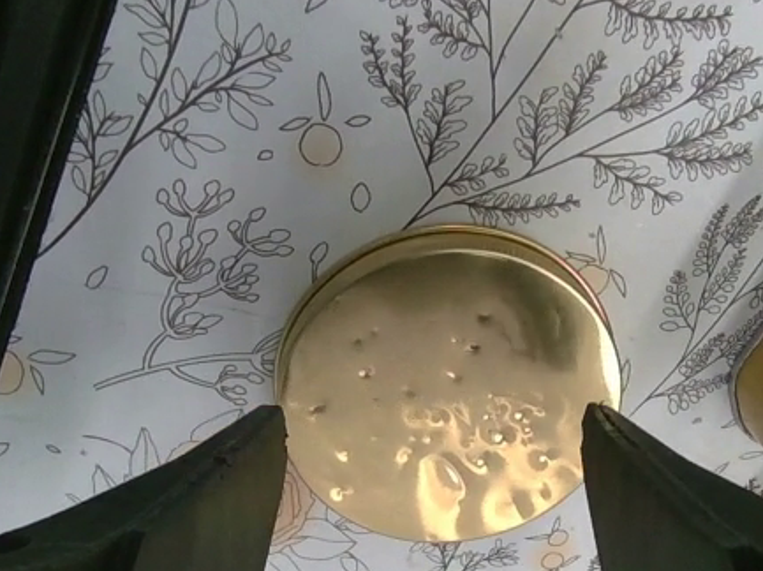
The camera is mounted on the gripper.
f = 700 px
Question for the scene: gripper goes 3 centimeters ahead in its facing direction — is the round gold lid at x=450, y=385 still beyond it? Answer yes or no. No
